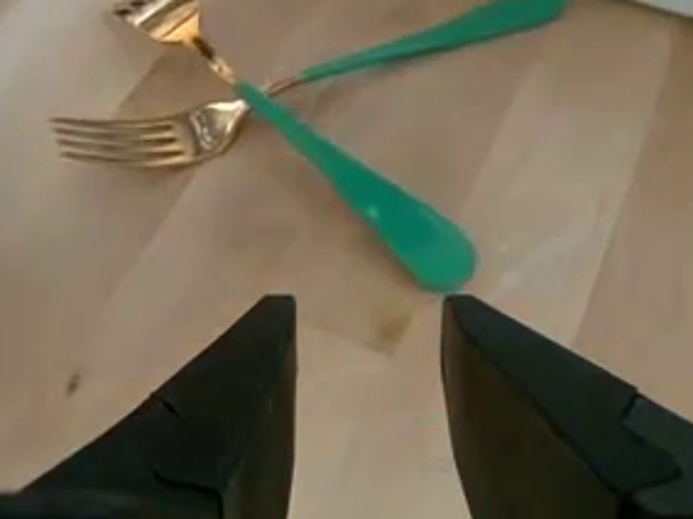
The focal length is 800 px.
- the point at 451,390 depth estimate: 10.2 cm
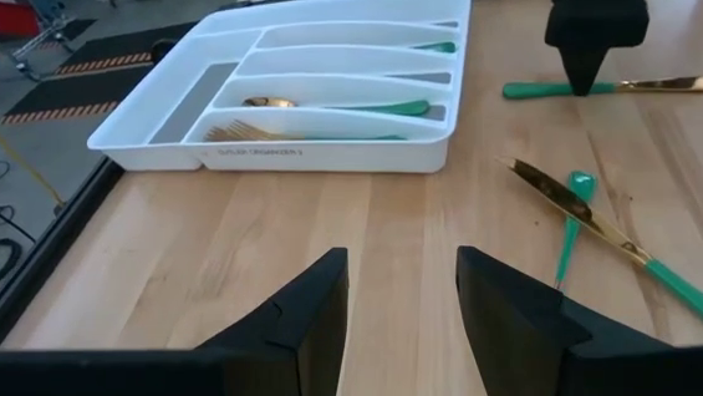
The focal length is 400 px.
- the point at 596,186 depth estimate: 30.4 cm
